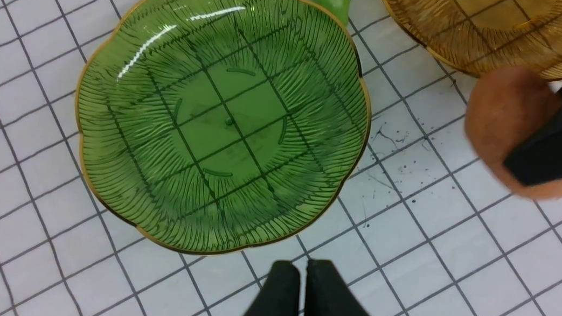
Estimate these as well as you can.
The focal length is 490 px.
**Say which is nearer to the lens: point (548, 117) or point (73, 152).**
point (548, 117)

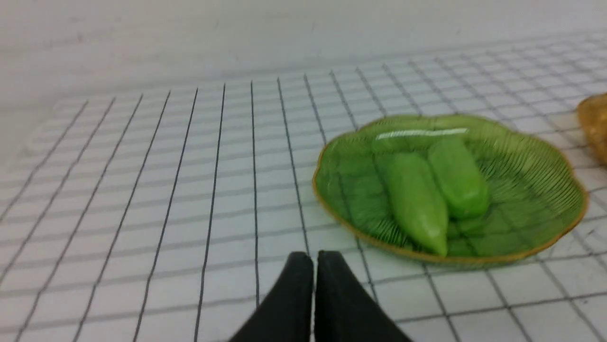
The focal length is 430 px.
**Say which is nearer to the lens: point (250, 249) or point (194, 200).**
point (250, 249)

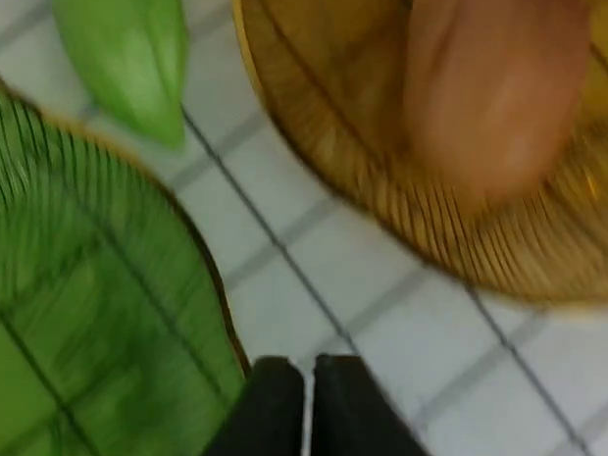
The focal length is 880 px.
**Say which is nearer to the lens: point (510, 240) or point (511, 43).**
point (511, 43)

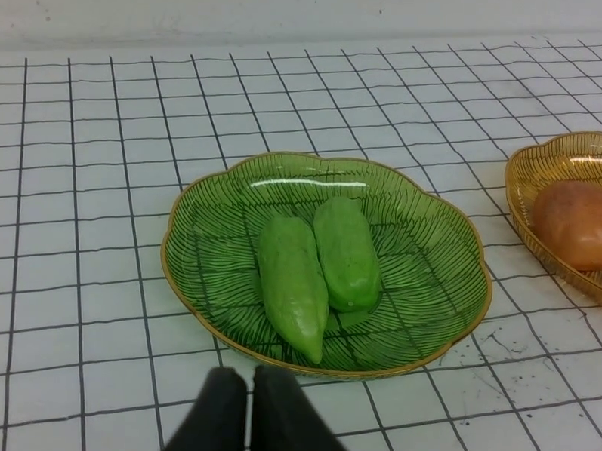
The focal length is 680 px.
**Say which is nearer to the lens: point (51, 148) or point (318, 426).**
point (318, 426)

